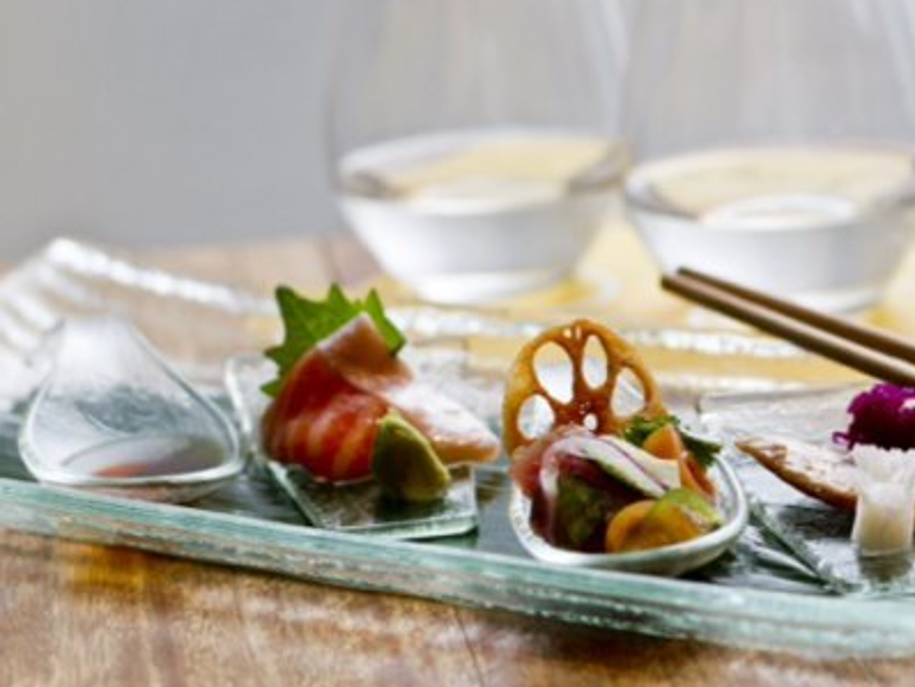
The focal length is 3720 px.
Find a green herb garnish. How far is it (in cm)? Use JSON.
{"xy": [323, 325], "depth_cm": 94.4}
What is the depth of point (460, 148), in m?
1.07
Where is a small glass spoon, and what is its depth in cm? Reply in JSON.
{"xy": [122, 419], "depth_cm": 93.2}
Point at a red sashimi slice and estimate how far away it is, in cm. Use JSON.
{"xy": [355, 410], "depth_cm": 89.2}
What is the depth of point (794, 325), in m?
0.94
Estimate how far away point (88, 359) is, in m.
0.96
